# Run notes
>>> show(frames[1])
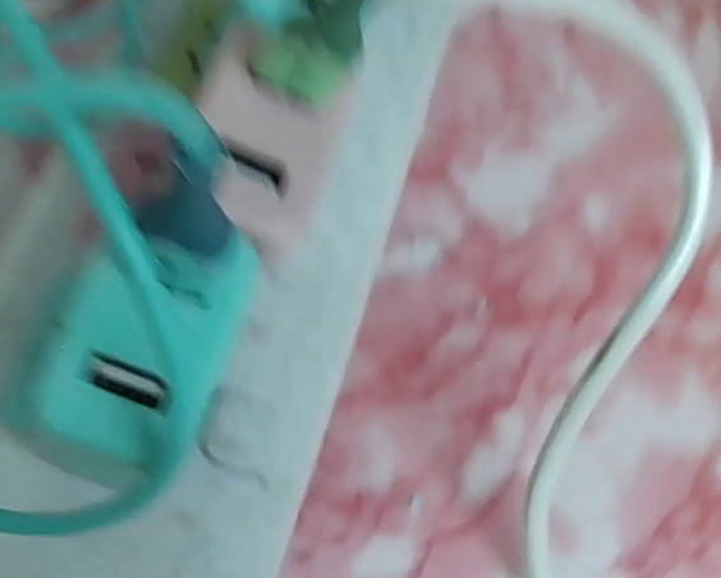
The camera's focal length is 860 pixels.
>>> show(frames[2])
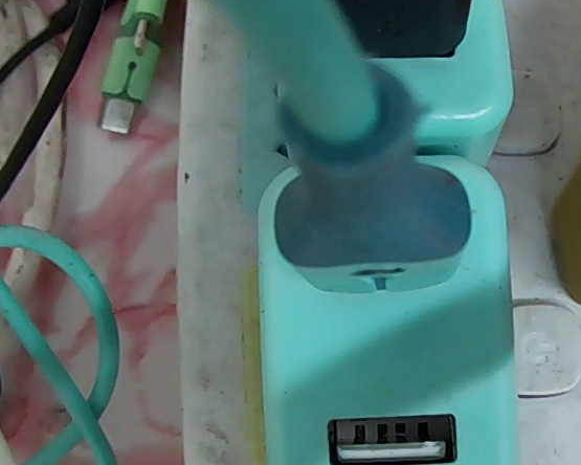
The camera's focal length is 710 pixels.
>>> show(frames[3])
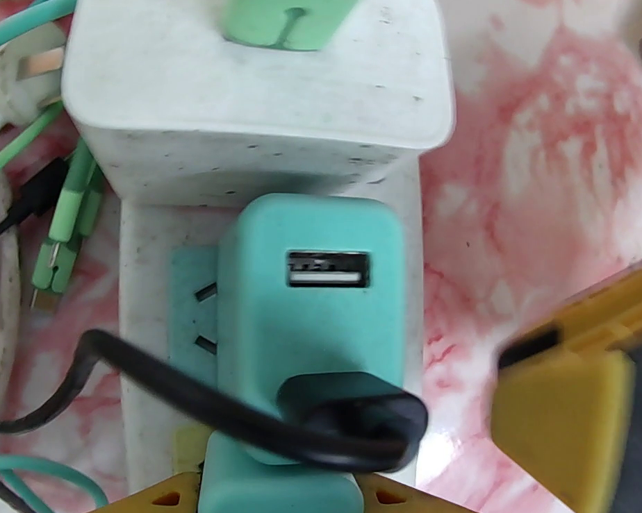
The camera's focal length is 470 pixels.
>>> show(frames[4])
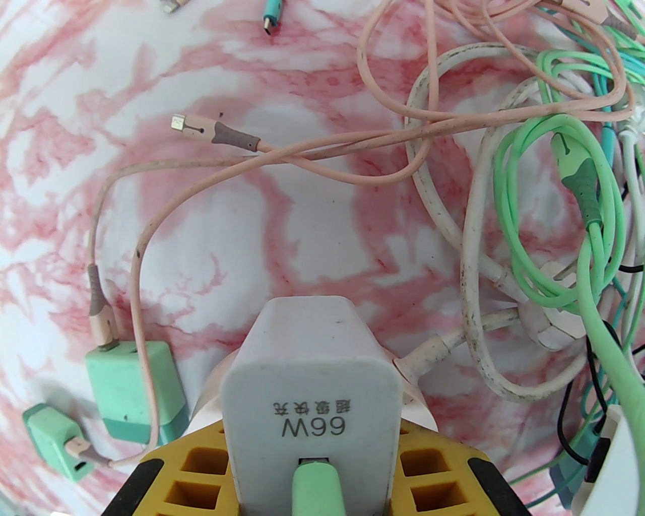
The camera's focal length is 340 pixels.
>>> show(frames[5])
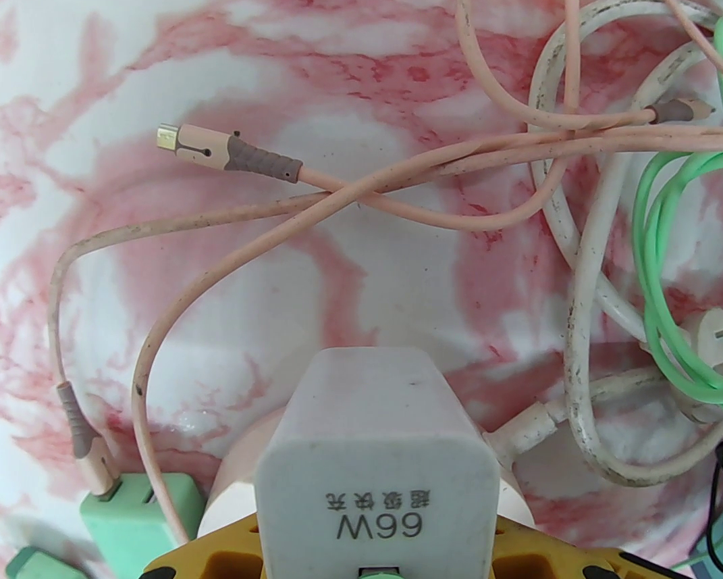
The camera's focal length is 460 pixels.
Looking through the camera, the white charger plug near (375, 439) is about 47 millimeters away.
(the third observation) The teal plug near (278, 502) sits 61 millimeters from the camera.
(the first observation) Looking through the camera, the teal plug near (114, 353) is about 124 millimeters away.
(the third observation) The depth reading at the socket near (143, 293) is 101 millimeters.
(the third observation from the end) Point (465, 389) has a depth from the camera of 159 millimeters.
